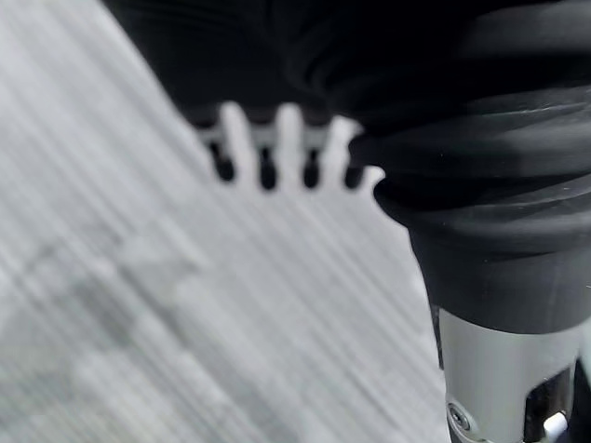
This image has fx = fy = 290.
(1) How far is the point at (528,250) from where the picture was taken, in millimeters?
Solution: The camera depth at the point at (528,250) is 72 mm.
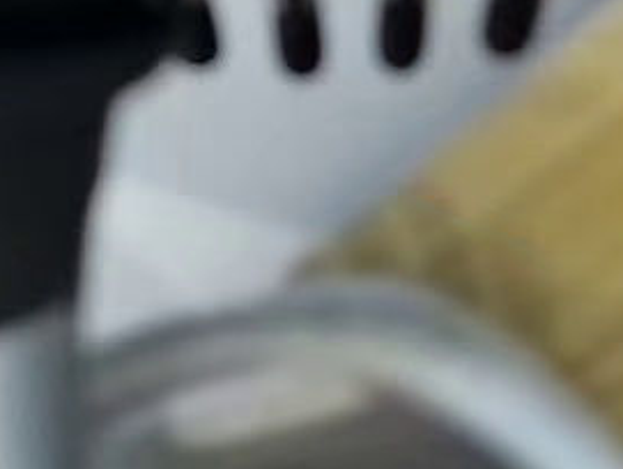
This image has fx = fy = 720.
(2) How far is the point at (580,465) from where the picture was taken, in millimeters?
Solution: The camera depth at the point at (580,465) is 173 mm.
